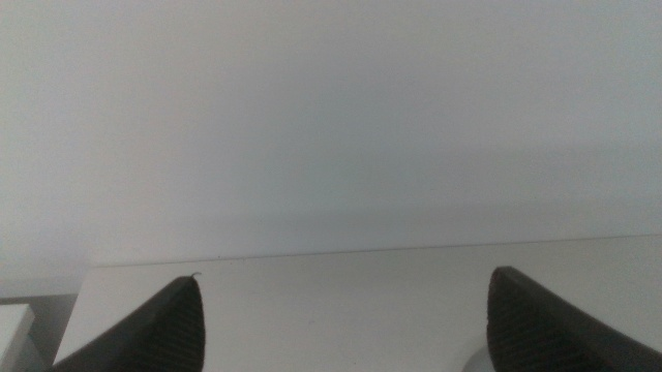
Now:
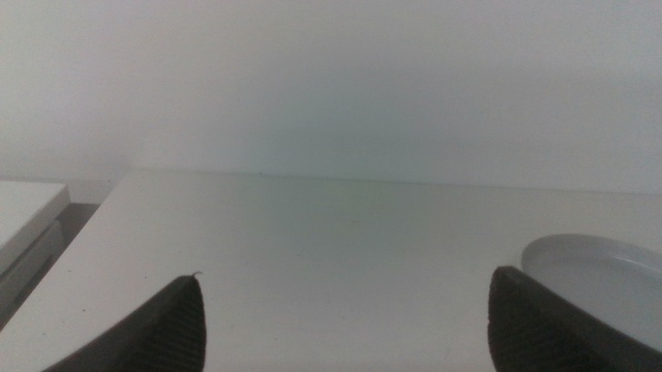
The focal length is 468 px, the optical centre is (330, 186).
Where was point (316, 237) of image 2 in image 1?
[278, 354]
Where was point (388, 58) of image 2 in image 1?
[339, 156]
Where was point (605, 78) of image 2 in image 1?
[555, 151]
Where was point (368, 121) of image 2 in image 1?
[325, 208]
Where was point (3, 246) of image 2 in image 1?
out of view
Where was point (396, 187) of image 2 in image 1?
[356, 262]
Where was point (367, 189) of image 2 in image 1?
[328, 269]
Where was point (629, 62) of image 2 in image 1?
[579, 136]
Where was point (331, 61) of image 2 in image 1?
[282, 164]
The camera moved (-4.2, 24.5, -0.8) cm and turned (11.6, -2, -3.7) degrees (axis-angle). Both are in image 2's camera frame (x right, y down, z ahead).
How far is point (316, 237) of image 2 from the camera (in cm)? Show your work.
Match in image 1: (278, 354)
Lens distortion: small
With the camera's turn undone = (278, 354) rotated by (-11.6, 2, 3.7) degrees = (275, 466)
Disparity in y = 466 - 237 = 229 px
Pixels from centre = 466 - 186 = 280 px
Depth = (focal length × move down - pixels from centre × move ahead) / disparity = (468 × 24.5 - 280 × (-0.8)) / 229 = (11466 - (-224)) / 229 = 11690 / 229 = 51.0 cm
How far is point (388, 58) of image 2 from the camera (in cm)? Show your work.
Match in image 1: (339, 156)
Lens distortion: small
With the camera's turn undone = (339, 156) rotated by (-11.6, 2, 3.7) degrees = (354, 252)
Disparity in y = 252 - 58 = 194 px
Pixels from centre = 252 - 186 = 66 px
Depth = (focal length × move down - pixels from centre × move ahead) / disparity = (468 × 24.5 - 66 × (-0.8)) / 194 = (11466 - (-52.8)) / 194 = 11518.8 / 194 = 59.4 cm
